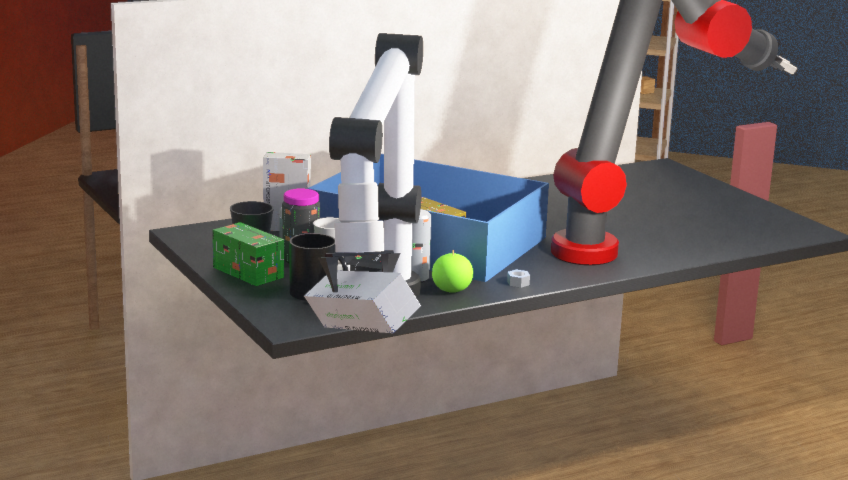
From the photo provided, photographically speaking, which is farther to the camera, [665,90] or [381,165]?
[665,90]

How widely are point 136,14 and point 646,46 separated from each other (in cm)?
104.8

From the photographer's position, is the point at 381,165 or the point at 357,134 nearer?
the point at 357,134

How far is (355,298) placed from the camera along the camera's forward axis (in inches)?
91.78

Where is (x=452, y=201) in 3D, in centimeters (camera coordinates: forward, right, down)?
(316.2, 6.1, -8.2)

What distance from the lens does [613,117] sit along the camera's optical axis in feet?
9.443

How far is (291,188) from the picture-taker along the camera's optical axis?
3039 millimetres

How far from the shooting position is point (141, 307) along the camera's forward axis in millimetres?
3269

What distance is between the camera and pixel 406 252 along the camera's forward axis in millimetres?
2719

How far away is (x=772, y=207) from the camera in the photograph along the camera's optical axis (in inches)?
131.08

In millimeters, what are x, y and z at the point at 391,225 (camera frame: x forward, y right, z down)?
(2697, -59, -26)

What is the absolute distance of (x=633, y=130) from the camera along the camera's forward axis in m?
3.789

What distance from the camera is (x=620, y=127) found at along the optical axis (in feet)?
9.488

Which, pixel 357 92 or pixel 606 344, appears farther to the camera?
pixel 606 344

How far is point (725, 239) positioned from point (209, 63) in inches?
45.68

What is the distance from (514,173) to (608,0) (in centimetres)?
48.2

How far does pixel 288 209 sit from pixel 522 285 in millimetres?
474
